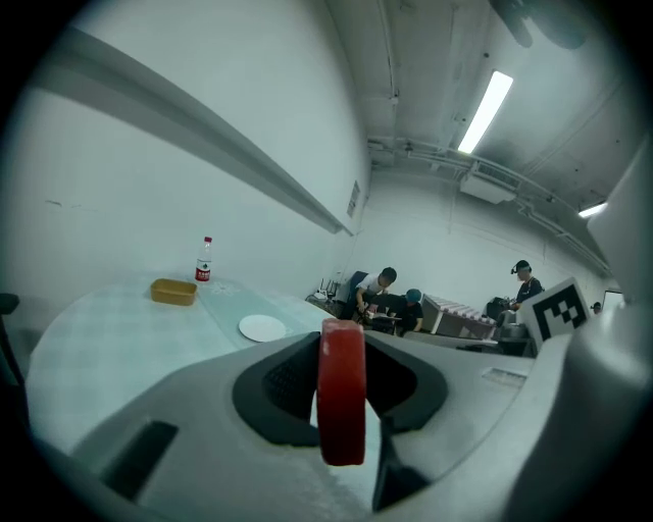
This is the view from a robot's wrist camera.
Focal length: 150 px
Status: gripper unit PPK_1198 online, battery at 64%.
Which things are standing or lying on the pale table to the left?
A bottle, a tan tray and a white plate
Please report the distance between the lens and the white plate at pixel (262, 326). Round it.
Its depth is about 0.5 metres.
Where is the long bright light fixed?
The long bright light is on the ceiling.
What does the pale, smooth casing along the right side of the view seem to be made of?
Plastic
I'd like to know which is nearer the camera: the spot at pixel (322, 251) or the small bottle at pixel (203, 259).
That's the small bottle at pixel (203, 259).
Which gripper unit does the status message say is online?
The gripper unit online is PPK_1198.
